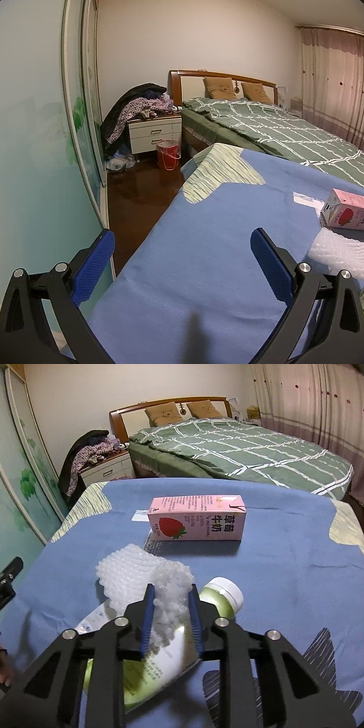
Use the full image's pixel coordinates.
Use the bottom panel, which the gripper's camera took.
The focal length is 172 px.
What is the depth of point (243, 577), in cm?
17.9
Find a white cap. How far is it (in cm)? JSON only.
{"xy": [231, 591], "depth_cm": 13.3}
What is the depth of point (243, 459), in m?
0.851
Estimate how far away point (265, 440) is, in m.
1.205
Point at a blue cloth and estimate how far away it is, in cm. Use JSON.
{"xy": [284, 576], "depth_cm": 16.6}
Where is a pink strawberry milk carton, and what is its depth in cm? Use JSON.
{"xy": [197, 517], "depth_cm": 19.9}
